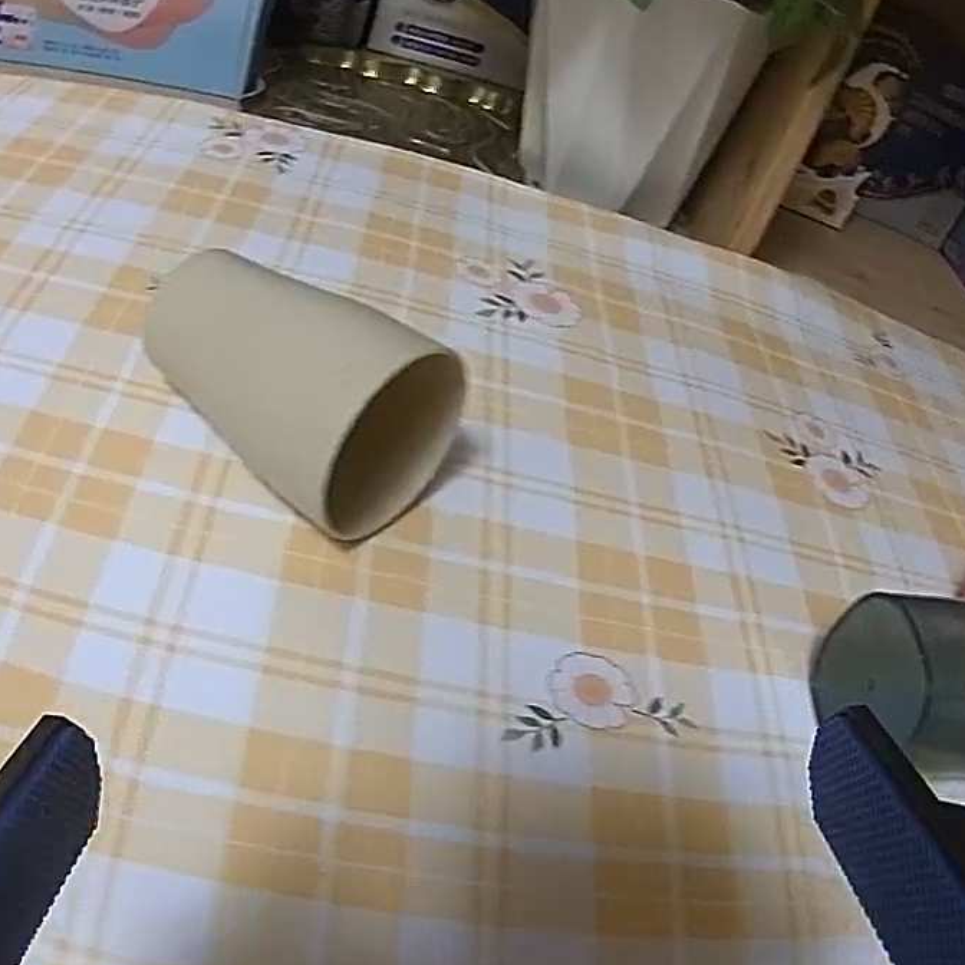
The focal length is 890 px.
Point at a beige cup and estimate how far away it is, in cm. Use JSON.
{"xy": [313, 408], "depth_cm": 25.9}
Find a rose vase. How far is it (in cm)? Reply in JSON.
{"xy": [644, 85], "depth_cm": 50.3}
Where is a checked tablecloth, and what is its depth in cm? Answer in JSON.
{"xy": [26, 516], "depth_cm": 26.8}
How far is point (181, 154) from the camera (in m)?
0.463
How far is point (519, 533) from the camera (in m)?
0.328
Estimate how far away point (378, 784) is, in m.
0.240
